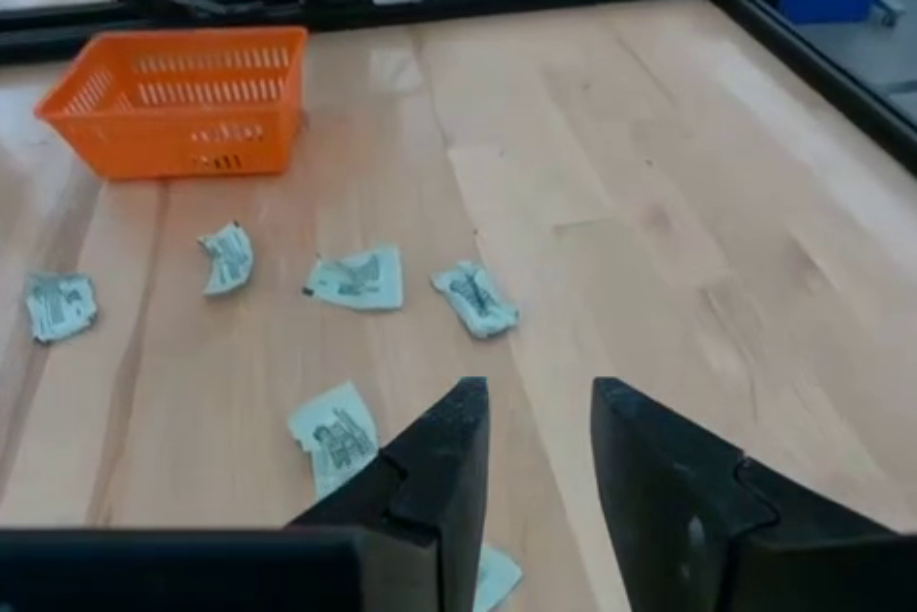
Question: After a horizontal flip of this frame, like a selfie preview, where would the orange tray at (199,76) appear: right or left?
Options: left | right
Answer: right

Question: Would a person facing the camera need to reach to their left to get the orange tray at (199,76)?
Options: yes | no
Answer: no

